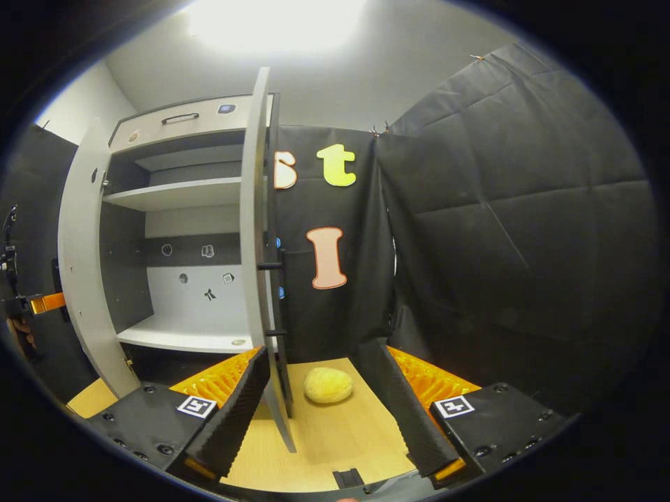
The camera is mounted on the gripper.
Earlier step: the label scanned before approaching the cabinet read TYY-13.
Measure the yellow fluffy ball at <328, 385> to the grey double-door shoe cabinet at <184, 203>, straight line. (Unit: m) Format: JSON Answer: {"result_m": 0.799}
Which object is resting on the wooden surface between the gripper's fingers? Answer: A fuzzy yellow rounded object.
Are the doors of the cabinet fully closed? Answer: No, they are open.
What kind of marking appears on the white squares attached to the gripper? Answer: The white squares bear black, blocky marker patterns.
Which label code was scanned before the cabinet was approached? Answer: TYY-13
